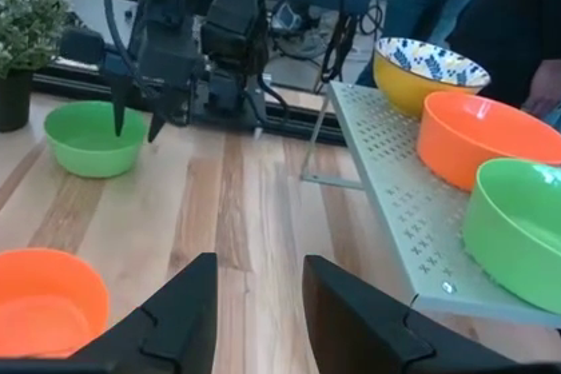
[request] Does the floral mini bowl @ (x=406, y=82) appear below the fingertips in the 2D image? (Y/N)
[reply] N.
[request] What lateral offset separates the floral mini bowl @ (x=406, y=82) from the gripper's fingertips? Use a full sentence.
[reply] With respect to the gripper tips, the lateral displacement of the floral mini bowl @ (x=406, y=82) is 7 in right.
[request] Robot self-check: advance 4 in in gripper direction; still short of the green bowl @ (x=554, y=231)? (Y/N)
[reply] Y.
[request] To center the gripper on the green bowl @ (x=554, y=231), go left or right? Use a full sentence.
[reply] In the photo, the green bowl @ (x=554, y=231) is found to the right of the gripper.
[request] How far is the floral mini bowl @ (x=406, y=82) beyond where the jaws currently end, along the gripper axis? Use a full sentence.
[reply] The floral mini bowl @ (x=406, y=82) lies ahead of the gripper tips, along the gripper axis, by 13 in.
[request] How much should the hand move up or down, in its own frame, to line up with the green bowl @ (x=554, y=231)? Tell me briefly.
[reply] It's 3 in down.
